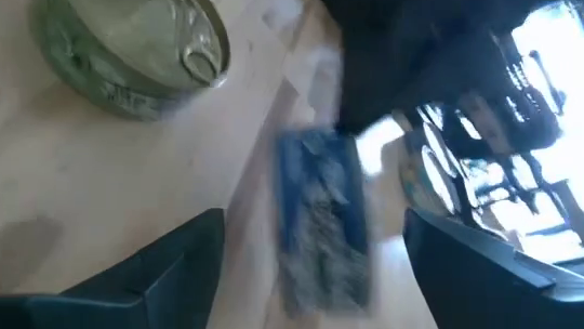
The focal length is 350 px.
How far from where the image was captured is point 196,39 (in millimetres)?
173

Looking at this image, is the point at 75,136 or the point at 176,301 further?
the point at 75,136

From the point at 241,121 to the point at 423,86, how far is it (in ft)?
0.390

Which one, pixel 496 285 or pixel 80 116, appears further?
pixel 80 116

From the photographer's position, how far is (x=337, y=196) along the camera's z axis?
0.136 m

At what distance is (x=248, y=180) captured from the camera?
0.693ft

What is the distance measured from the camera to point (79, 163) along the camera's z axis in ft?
0.449

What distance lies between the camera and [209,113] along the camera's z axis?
8.17 inches

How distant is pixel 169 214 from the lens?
0.525ft

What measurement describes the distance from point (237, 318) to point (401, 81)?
13.0 centimetres

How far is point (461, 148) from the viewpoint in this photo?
0.222 m

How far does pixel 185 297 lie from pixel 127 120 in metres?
0.113

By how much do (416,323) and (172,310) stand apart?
29.7 cm

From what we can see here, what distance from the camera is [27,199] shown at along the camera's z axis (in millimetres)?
118

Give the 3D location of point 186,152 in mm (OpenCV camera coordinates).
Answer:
(-55, -7, 182)

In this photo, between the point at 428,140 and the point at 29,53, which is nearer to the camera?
the point at 29,53

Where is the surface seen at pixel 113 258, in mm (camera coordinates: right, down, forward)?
(-69, 36, 133)

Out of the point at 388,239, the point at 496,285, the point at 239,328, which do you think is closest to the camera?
the point at 496,285

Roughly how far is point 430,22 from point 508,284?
0.391 ft

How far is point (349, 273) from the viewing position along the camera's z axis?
135 millimetres

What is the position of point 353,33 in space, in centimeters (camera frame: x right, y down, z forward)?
(3.0, -6.5, 17.3)

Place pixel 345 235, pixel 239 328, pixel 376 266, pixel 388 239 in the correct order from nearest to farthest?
pixel 345 235, pixel 239 328, pixel 376 266, pixel 388 239
